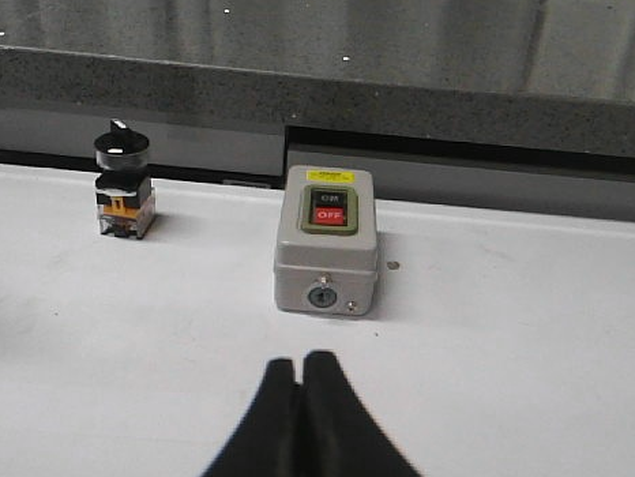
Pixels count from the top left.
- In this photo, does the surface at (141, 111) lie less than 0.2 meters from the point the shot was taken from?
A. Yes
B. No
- B
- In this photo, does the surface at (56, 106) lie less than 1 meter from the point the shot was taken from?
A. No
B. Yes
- B
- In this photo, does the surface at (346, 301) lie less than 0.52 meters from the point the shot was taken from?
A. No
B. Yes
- B
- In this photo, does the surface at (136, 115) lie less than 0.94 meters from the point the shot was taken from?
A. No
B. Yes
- B
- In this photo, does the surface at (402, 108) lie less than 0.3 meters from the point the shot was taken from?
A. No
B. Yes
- A
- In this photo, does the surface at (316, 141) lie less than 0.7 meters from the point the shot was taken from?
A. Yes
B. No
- A
